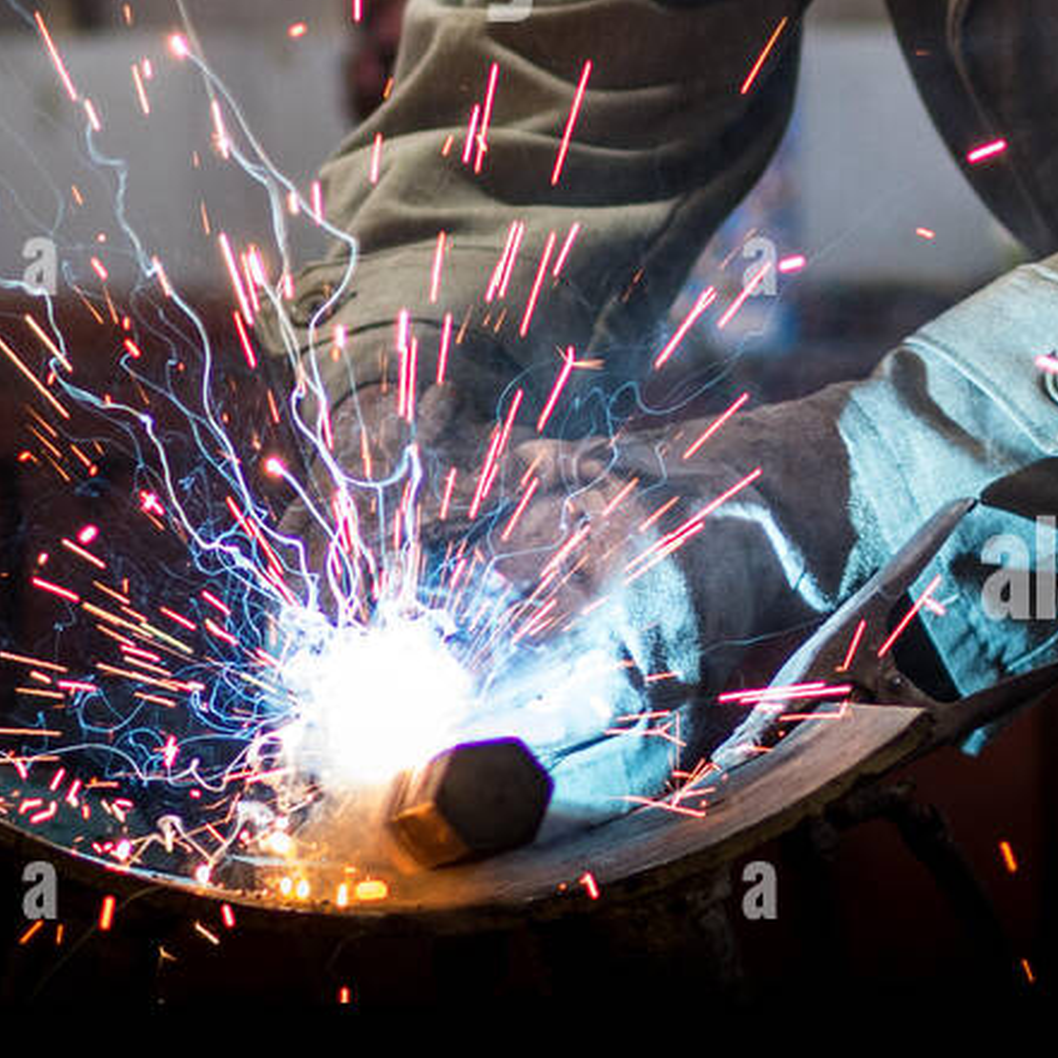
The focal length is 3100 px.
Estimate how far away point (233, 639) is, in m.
1.10
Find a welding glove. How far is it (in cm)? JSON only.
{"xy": [773, 560], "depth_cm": 99.6}
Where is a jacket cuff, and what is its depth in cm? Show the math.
Location: (982, 440)
Edges: (934, 653), (1047, 269)
Size in pixels = sqrt((1047 - 934)^2 + (653 - 269)^2) = 400 px
Real size ≈ 12.9 cm
Distance from the camera = focal length * real size / size in pixels = 3100 * 12.9 / 400 = 100.0 cm
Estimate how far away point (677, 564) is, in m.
0.98
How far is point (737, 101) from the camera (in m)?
1.25
